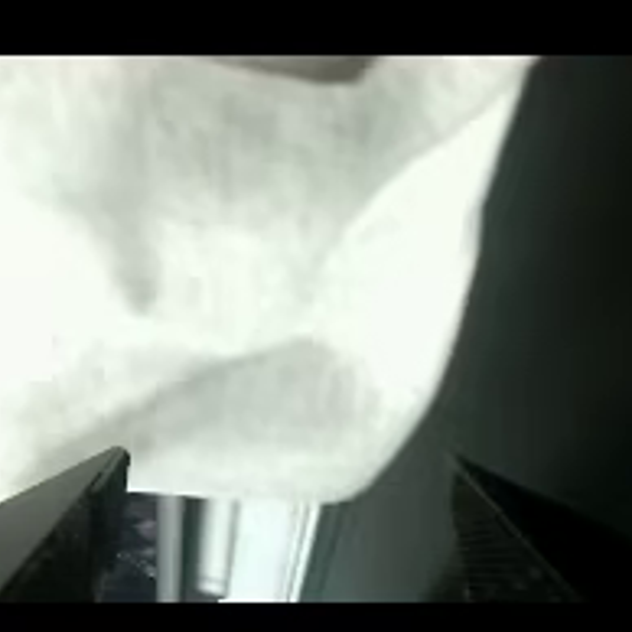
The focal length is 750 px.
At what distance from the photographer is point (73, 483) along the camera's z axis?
0.14m

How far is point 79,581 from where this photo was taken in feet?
0.45

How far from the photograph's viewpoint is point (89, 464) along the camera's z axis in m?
0.15

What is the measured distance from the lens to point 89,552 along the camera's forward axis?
140 mm

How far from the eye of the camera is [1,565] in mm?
105

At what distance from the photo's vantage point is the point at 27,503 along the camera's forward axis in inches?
4.94

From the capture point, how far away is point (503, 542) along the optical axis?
13.4cm

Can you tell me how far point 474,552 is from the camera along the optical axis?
5.87 inches

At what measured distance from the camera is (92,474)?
0.14m
